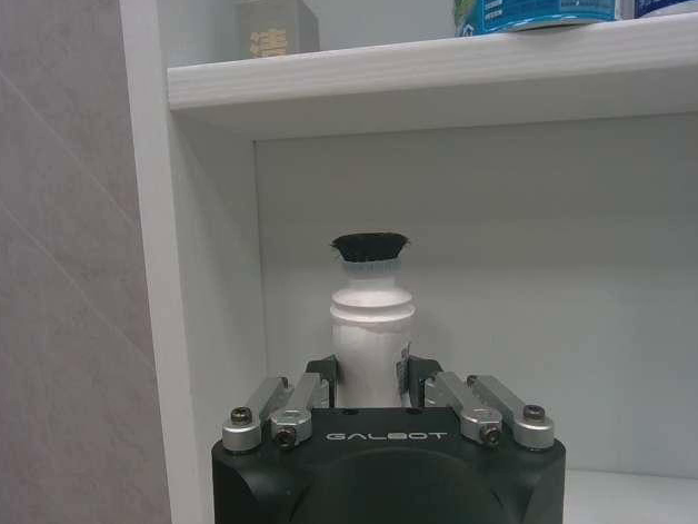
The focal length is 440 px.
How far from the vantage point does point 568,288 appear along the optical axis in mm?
252

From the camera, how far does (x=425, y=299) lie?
0.879 feet

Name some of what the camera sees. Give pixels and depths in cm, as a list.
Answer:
- white bottle [370,332]: 18.7 cm

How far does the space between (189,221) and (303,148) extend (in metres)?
0.092

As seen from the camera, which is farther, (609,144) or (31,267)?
(31,267)

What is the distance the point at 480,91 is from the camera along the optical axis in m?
0.174

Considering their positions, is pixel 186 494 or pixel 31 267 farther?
pixel 31 267

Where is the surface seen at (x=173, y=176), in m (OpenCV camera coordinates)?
(-0.076, -0.037, 0.191)

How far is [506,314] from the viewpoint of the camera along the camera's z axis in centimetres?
26.1

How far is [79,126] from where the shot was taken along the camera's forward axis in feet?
1.027

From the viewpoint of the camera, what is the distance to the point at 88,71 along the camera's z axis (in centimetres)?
30.3

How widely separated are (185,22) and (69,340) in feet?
0.884

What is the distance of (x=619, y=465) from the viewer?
0.257 meters

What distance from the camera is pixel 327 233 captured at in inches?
10.71

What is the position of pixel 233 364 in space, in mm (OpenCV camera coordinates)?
(-64, 57, 245)

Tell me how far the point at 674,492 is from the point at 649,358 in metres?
0.075

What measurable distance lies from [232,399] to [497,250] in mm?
172
